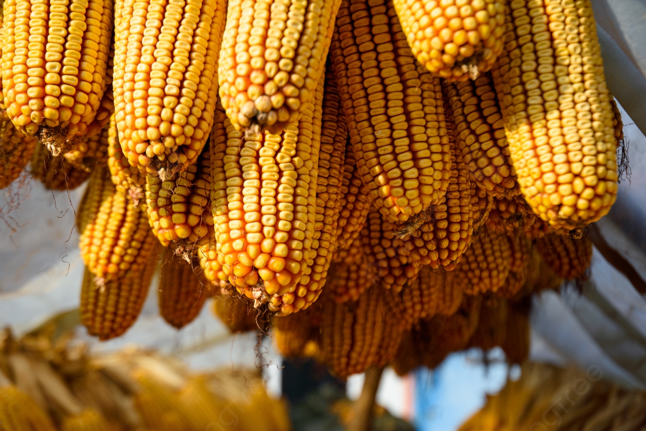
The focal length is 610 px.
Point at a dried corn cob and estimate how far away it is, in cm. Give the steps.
Location: (265, 211)
Endpoints: (257, 302), (323, 75)
Apparent size = sqrt((323 - 257)^2 + (302 - 75)^2) = 236 px
Real size: about 11.1 cm
Distance = focal length * real size / apparent size = 610 * 11.1 / 236 = 28.7 cm
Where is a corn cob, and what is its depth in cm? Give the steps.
Location: (324, 200)
Endpoints: (307, 307), (332, 72)
Apparent size = sqrt((332 - 307)^2 + (307 - 72)^2) = 236 px
Real size: about 12.5 cm
Distance = focal length * real size / apparent size = 610 * 12.5 / 236 = 32.3 cm
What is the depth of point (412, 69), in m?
0.305
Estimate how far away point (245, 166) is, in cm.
28.9
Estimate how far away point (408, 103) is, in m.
0.302
